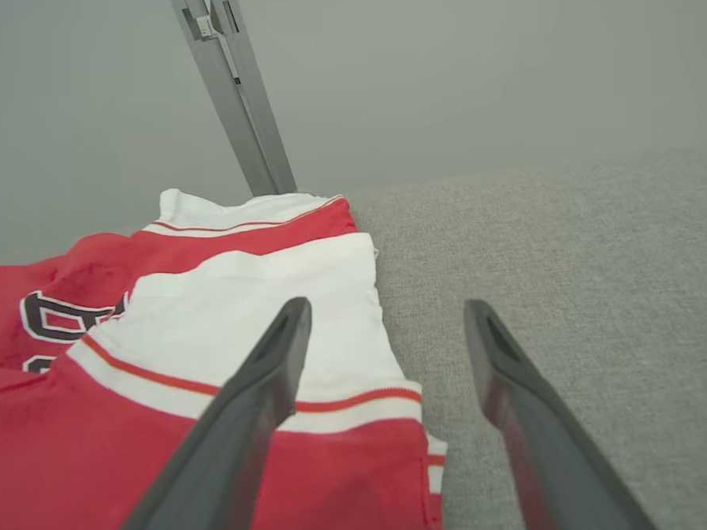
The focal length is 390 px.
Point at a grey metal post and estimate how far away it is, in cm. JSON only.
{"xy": [231, 90], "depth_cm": 52.7}
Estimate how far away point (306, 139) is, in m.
0.569
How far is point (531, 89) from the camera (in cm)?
51.4
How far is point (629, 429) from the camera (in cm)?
13.2
